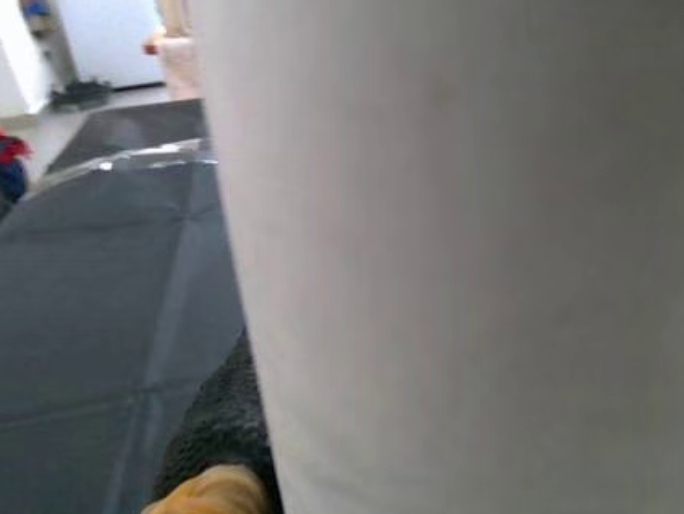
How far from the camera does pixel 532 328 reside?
1.81 inches

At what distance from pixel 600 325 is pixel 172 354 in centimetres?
36.7

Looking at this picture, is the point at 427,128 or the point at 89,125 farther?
the point at 89,125

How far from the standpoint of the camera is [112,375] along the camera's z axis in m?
0.382

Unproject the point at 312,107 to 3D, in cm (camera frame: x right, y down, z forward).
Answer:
(-0.2, -1.0, 4.5)

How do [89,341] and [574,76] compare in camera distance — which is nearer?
[574,76]

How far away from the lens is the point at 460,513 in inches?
2.20

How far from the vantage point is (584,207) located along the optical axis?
0.135 ft

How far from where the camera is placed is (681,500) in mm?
54

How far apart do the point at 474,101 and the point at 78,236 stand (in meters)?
0.540

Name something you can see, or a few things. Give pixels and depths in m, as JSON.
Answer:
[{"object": "leg", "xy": [510, 210], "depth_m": 0.042}]

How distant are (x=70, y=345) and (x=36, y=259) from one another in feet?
0.423

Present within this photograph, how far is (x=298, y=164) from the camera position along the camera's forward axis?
48 mm

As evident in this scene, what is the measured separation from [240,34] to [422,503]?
1.60 inches

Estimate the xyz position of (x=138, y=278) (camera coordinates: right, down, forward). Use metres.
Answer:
(-0.139, 0.014, 0.471)

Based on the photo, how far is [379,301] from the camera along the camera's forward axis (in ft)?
0.161

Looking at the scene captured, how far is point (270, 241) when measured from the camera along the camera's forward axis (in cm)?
5.4

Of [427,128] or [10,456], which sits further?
[10,456]
